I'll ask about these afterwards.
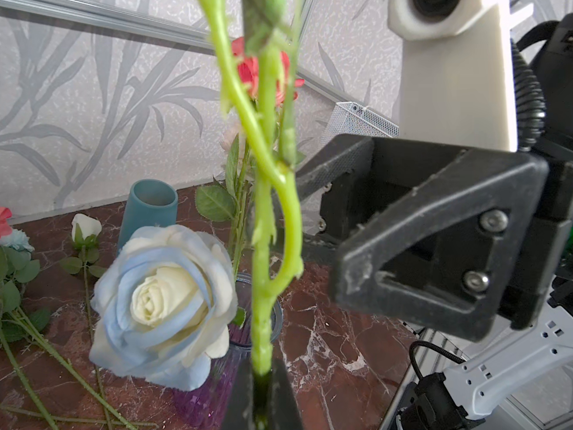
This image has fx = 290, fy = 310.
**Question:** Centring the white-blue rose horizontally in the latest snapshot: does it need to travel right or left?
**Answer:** right

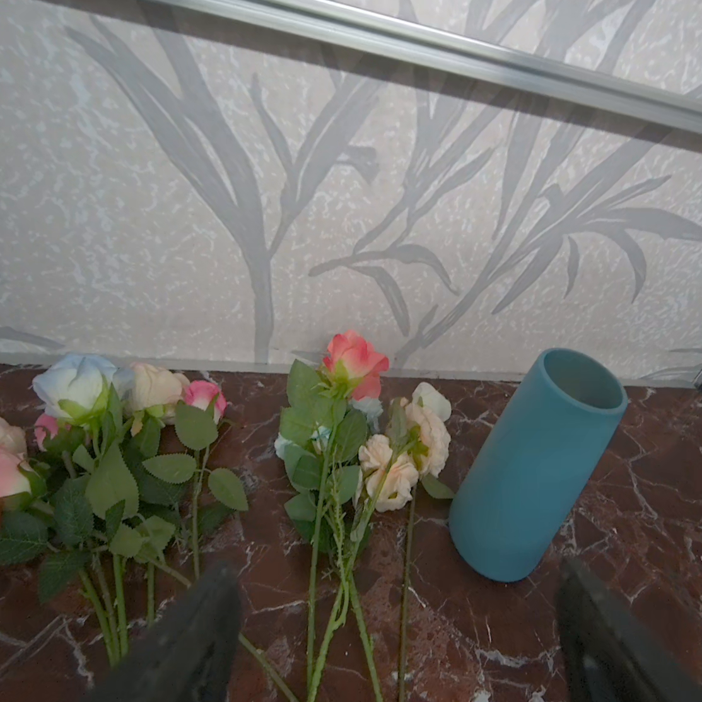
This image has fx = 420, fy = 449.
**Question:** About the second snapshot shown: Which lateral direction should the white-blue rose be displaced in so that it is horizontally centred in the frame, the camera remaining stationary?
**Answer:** right

